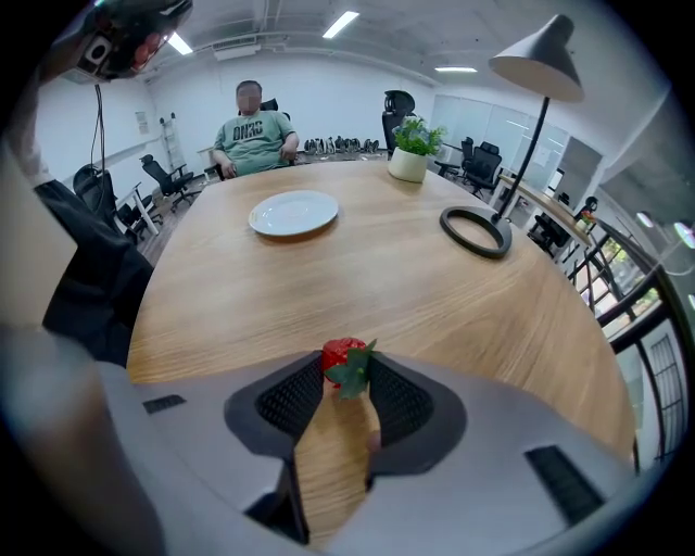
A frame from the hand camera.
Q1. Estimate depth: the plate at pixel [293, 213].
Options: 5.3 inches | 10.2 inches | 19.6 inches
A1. 10.2 inches

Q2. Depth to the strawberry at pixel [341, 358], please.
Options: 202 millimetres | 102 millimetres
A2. 102 millimetres

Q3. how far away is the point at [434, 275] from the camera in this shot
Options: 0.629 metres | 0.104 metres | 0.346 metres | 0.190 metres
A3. 0.190 metres

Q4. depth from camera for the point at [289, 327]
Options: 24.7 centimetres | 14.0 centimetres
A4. 14.0 centimetres

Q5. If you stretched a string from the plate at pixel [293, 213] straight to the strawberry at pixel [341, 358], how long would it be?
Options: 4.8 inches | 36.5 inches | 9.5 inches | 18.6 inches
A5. 9.5 inches

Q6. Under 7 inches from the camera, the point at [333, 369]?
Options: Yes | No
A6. Yes

